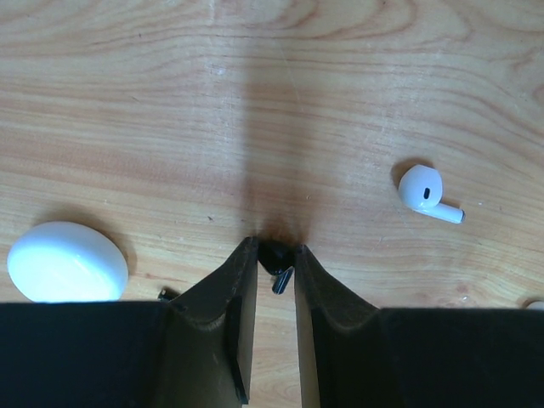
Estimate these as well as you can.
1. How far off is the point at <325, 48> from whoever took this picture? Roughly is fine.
4 inches
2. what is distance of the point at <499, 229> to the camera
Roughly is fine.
5 inches
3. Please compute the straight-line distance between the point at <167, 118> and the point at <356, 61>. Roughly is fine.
3 inches
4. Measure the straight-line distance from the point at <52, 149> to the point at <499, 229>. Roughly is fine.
7 inches
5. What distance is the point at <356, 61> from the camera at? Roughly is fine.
4 inches
